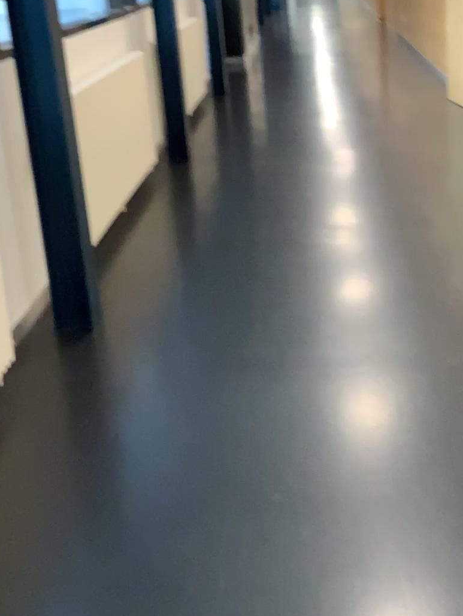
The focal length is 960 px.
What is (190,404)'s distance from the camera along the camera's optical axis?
3220 mm

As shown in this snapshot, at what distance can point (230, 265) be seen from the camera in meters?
4.48

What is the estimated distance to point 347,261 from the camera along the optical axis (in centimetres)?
433

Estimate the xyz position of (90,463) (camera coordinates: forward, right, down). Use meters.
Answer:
(2.92, -0.41, 0.45)

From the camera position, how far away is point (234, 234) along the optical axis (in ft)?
15.9

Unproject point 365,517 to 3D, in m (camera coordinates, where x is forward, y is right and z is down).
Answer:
(2.52, 0.34, 0.53)

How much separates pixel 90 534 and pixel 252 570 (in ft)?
1.52

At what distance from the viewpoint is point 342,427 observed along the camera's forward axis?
297cm

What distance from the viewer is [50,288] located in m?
3.89

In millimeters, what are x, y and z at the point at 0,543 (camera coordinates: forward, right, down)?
(2567, -582, 594)

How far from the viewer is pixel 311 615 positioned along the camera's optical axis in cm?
219

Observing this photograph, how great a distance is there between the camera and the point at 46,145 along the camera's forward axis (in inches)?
146

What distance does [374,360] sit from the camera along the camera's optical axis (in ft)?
11.1
